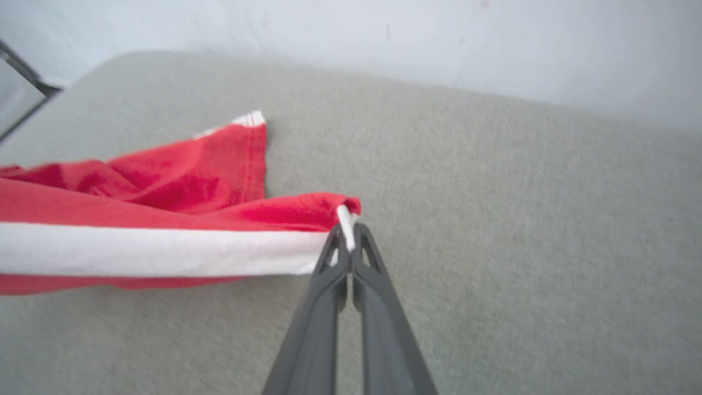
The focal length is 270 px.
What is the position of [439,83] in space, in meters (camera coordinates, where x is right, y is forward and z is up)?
(0.141, 0.420, 0.212)

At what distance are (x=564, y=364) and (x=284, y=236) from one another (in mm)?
173

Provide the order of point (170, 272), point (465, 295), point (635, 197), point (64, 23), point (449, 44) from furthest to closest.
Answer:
point (64, 23)
point (449, 44)
point (635, 197)
point (465, 295)
point (170, 272)

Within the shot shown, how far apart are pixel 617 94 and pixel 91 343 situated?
0.608 m

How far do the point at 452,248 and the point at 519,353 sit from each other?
73 mm

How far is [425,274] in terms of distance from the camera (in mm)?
181

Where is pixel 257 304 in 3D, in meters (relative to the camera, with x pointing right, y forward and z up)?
(-0.064, 0.184, -0.060)

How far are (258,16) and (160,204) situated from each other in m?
0.420

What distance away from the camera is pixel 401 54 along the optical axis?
1.340 ft

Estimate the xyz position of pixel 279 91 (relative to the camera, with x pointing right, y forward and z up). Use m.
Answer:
(-0.085, 0.326, 0.153)

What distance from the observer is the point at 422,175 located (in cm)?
22.7

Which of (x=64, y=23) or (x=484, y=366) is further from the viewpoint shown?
(x=64, y=23)

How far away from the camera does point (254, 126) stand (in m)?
0.267

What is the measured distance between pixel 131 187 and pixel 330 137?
0.180 metres

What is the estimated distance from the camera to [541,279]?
0.172 metres

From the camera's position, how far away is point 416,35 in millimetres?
377

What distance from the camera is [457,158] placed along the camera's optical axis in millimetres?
234

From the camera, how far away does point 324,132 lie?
0.271 m

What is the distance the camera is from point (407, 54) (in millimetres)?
405

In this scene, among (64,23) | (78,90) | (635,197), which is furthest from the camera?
(64,23)

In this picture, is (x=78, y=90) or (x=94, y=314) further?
(x=78, y=90)

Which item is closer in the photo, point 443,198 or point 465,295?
point 465,295

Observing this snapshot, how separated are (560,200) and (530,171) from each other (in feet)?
0.108
